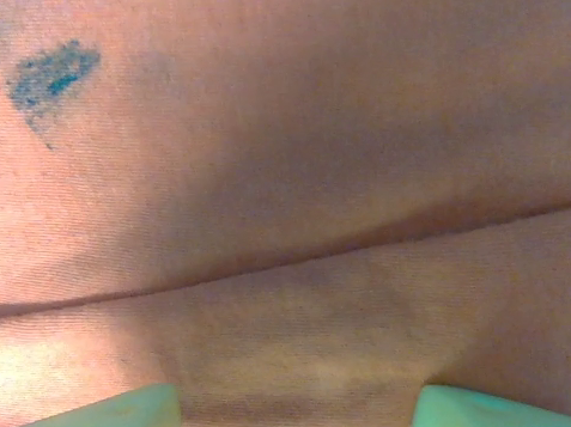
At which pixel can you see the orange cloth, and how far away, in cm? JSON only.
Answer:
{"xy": [305, 303], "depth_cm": 8.5}

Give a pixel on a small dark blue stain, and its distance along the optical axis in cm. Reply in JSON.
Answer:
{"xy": [52, 75], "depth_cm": 9.1}

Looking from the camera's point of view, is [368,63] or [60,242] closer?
[368,63]

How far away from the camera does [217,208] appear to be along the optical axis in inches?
3.50

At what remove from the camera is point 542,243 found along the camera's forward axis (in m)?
0.08

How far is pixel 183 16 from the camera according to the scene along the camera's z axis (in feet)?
0.27

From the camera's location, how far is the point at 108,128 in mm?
91

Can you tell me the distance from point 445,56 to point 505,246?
0.108 ft

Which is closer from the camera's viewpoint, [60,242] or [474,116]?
[474,116]

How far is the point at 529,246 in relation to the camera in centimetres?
7.7

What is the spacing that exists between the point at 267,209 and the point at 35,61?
53mm

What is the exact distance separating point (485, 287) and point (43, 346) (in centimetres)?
9.2

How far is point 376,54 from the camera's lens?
77mm

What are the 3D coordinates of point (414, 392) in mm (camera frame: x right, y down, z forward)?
(24, 33, 85)

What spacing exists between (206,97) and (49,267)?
51 mm

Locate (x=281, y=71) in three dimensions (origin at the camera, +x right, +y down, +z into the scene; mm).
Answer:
(-1, -24, 81)

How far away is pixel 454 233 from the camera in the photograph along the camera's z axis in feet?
0.26

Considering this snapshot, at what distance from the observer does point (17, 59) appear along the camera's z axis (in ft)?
0.30
